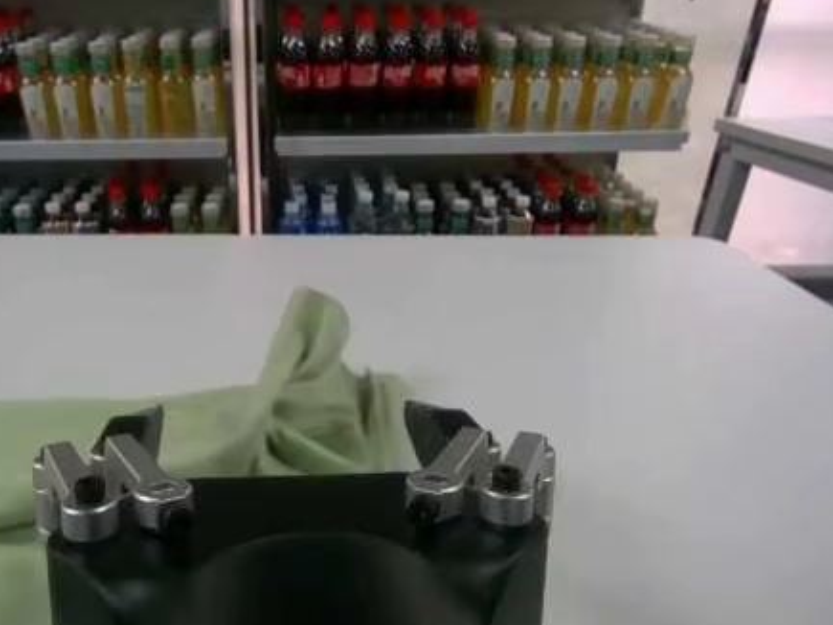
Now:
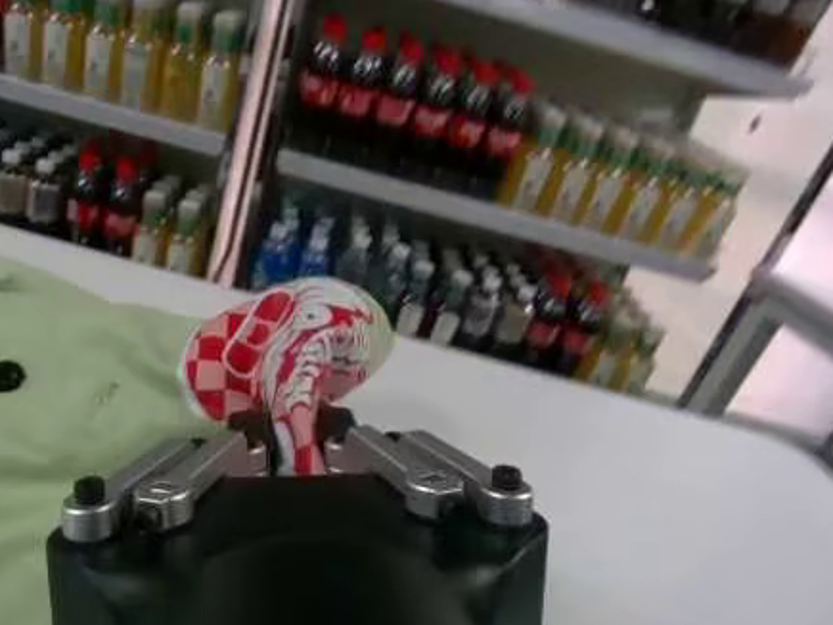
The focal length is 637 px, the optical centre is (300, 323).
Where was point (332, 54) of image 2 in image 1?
[298, 41]
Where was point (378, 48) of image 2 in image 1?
[336, 25]
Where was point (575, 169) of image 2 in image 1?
[537, 80]
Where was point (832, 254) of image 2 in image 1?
[816, 89]
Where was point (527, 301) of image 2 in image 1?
[525, 208]
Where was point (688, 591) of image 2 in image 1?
[607, 330]
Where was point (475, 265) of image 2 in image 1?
[472, 190]
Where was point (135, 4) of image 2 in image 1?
[122, 49]
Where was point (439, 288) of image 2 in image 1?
[444, 219]
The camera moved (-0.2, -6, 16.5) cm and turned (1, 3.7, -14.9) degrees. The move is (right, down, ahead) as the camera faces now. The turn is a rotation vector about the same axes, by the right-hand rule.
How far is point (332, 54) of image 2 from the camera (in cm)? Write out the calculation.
Same point in image 1: (298, 41)
Lens distortion: small
With the camera's turn undone = (298, 41) rotated by (-1, -3.7, 14.9) degrees = (328, 58)
Parallax in x = 328 − 332 = -4 px, too small to triangulate
Estimated depth ≈ 112.4 cm
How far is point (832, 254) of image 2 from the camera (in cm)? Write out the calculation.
Same point in image 1: (816, 89)
Lens distortion: small
With the camera's turn undone = (816, 89) rotated by (-1, -3.7, 14.9) degrees = (788, 240)
Parallax in x = 788 − 832 = -44 px
Pixels from centre = 788 − 300 = 488 px
Depth = (focal length × move right − pixels from centre × move ahead) / parallax = (637 × (-0.2) − 488 × 16.5) / (-44) = (-127.4 − 8052) / (-44) = -8179.4 / (-44) = 185.9 cm
